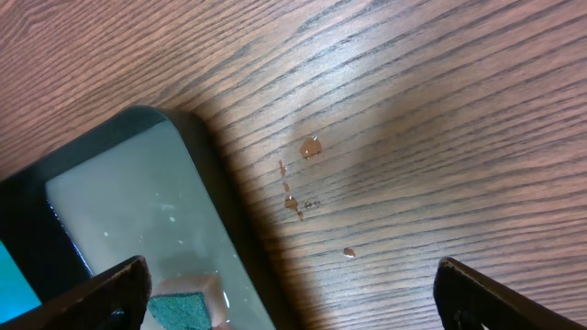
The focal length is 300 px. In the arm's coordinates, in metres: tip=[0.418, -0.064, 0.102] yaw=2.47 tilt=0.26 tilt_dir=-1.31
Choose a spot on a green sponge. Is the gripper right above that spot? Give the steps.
Green sponge: at (178, 310)
Where the gripper would land: (326, 173)
Gap right in the image ≈ -0.102 m
Gap up in the image ≈ -0.106 m
Image right, in the arm's axes = (cos(yaw), sin(yaw)) = (cos(2.47), sin(2.47)) = (-0.783, 0.622)
Image up, in the arm's axes = (-sin(yaw), cos(yaw)) = (-0.622, -0.783)
Move = gap right * image right + gap up * image up = -0.102 * (-0.783, 0.622) + (-0.106) * (-0.622, -0.783) = (0.146, 0.020) m
Target = tip + move = (0.418, -0.064) + (0.146, 0.020) = (0.564, -0.044) m
Length of the move = sqrt(0.146^2 + 0.020^2) = 0.147 m
Lined up (within 0.02 m)? 0.147 >= 0.02, so no
